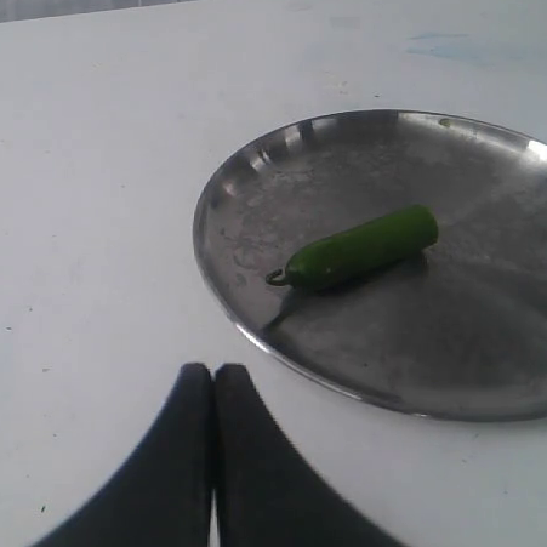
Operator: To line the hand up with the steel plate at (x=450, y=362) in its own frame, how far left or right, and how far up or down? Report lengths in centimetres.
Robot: right by 11.0 / down by 7.3
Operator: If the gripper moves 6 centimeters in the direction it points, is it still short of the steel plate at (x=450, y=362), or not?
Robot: yes
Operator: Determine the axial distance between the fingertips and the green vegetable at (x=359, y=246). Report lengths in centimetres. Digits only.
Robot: 18.7
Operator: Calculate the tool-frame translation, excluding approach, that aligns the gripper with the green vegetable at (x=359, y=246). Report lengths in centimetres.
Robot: right by 7.7 / down by 3.5
